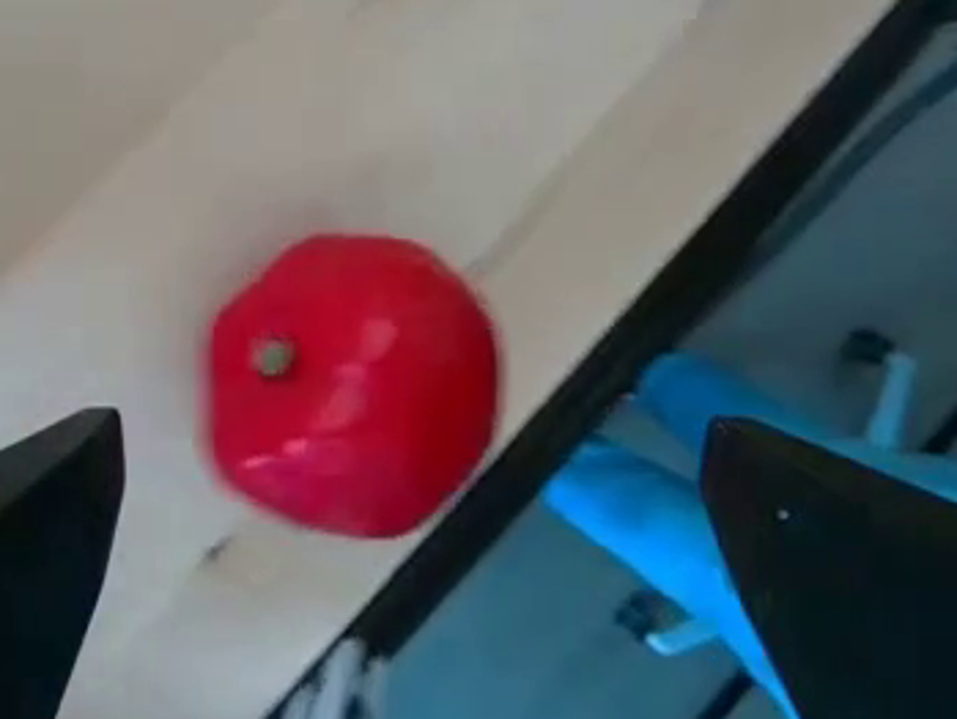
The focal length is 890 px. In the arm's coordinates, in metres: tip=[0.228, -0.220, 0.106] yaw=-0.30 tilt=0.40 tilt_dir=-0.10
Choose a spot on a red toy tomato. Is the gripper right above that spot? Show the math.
Red toy tomato: at (355, 347)
Spot straight below the gripper: (229, 280)
Gap right in the picture ≈ 0.016 m
Gap up in the picture ≈ -0.007 m
Picture right, in the arm's axes = (cos(yaw), sin(yaw)) = (cos(-0.30), sin(-0.30)) = (0.955, -0.296)
Picture up, in the arm's axes = (-sin(yaw), cos(yaw)) = (0.296, 0.955)
Move = gap right × picture right + gap up × picture up = 0.016 × (0.955, -0.296) + (-0.007) × (0.296, 0.955) = (0.013, -0.011) m
New position = tip + move = (0.228, -0.220) + (0.013, -0.011) = (0.241, -0.231) m
Length of the move = √(0.013² + (-0.011)²) = 0.017 m
Lined up (within 0.02 m)? 0.017 < 0.02, so yes
